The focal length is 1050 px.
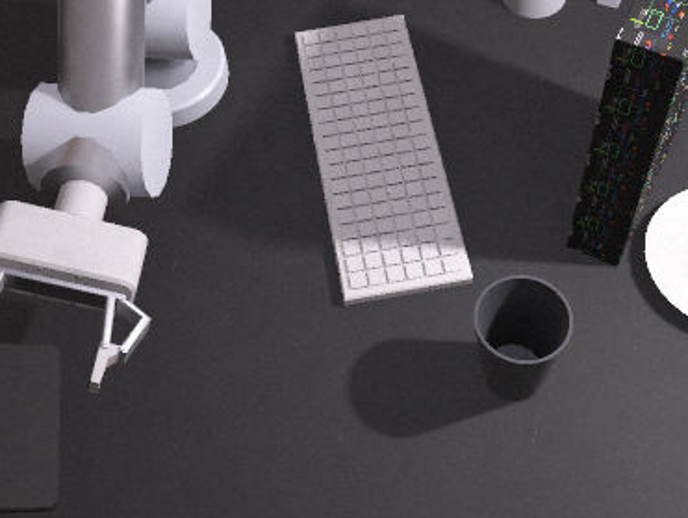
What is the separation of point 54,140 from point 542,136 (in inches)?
20.25

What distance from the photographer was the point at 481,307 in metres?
0.931

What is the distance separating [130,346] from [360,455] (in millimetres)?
236

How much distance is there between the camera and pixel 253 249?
3.591 ft

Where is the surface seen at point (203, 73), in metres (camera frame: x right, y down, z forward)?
(-0.158, -0.208, 1.170)

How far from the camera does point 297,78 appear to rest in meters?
1.203

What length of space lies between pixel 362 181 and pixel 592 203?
0.245 metres

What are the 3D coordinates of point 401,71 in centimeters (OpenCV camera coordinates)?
(6.5, -21.1, 117.8)

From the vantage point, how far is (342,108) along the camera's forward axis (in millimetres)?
1157

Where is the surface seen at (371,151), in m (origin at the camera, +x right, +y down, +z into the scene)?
(0.030, -0.115, 1.126)

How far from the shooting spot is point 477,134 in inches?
45.27

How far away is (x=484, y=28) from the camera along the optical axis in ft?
4.015

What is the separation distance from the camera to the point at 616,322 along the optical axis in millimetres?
1031

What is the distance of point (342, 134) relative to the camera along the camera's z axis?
114.3 cm

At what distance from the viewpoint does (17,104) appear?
1.209 meters

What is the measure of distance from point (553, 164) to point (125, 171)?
0.452m
